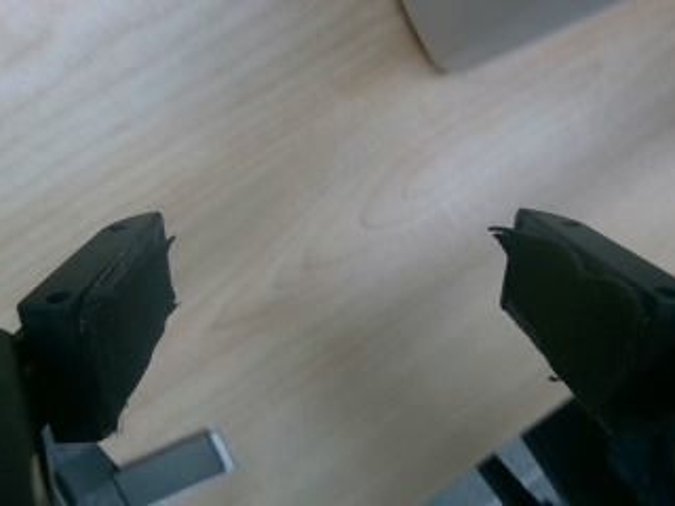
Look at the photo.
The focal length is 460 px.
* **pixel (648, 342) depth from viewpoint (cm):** 7.2
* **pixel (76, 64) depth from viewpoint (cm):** 16.5
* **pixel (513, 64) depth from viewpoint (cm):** 20.1
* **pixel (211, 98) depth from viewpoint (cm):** 17.7
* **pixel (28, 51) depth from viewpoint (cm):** 16.1
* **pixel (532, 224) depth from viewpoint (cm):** 9.9
